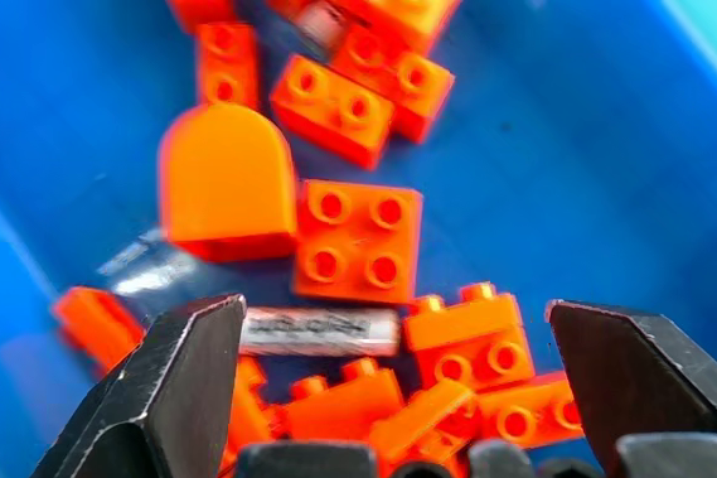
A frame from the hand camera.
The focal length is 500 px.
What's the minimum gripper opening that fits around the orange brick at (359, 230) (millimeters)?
32 millimetres.

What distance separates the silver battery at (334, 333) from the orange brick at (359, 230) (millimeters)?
29 millimetres.

